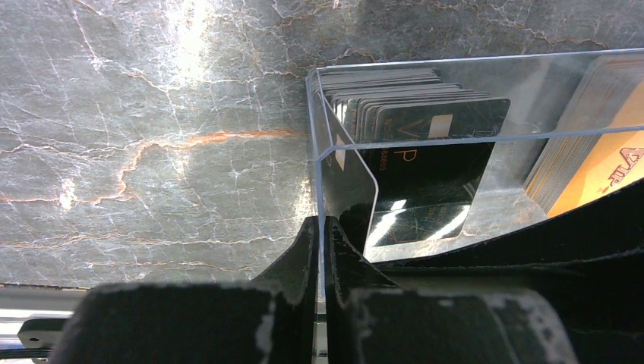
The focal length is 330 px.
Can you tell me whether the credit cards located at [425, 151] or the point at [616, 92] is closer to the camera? the credit cards located at [425, 151]
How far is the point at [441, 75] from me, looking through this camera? approx. 156mm
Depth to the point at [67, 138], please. approx. 155mm
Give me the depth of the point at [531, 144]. approx. 192mm
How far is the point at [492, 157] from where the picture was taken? approx. 195mm
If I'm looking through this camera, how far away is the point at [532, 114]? approx. 178mm
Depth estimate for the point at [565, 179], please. approx. 178mm
